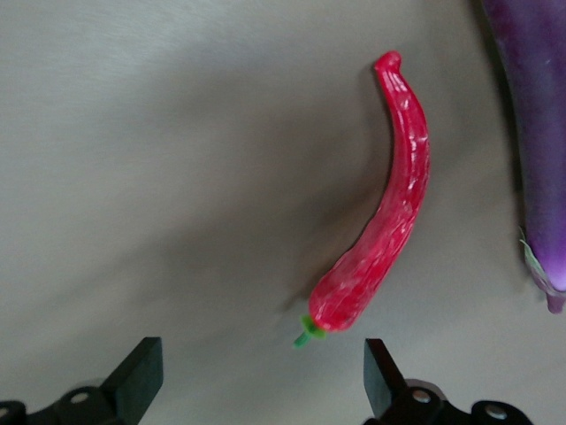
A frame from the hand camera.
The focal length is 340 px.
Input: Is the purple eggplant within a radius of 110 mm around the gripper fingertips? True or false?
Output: False.
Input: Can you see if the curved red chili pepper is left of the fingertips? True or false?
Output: False.
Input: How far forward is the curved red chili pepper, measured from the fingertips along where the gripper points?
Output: Approximately 38 mm.
